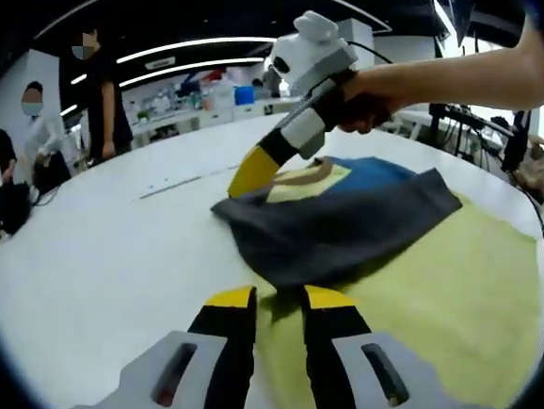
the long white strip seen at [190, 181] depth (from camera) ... 13.8 inches
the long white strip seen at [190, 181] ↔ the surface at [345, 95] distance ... 11.7 inches
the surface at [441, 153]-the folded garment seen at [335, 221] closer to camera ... the folded garment seen at [335, 221]
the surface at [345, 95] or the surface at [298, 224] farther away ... the surface at [298, 224]
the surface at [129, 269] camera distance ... 6.8 inches
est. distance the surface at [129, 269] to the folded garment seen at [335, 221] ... 9.2 inches
